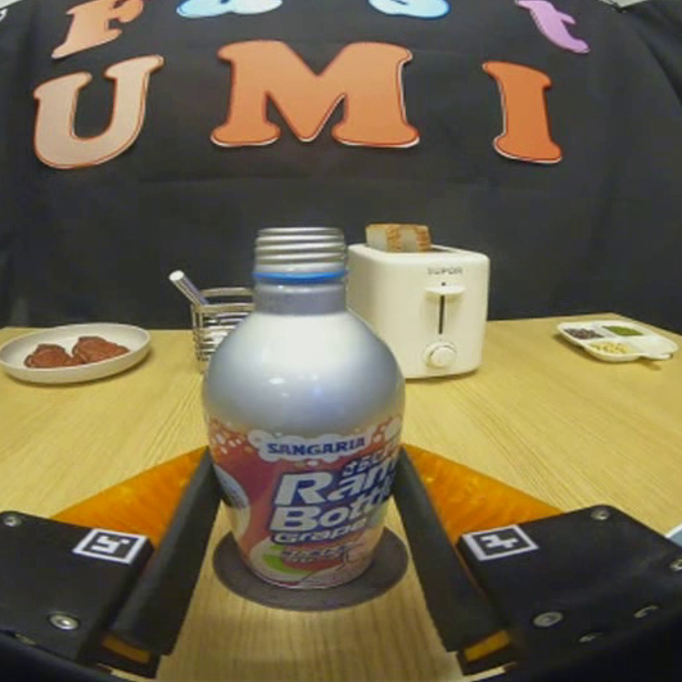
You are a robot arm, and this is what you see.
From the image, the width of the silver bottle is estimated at 6 cm.
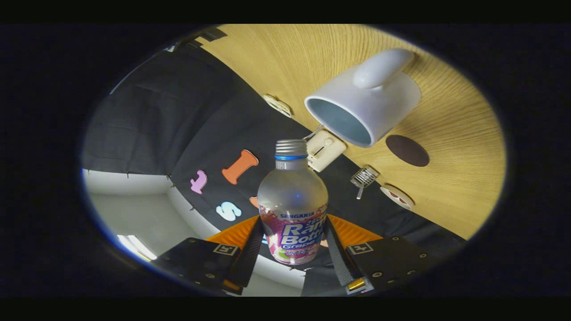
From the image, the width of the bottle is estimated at 6 cm.
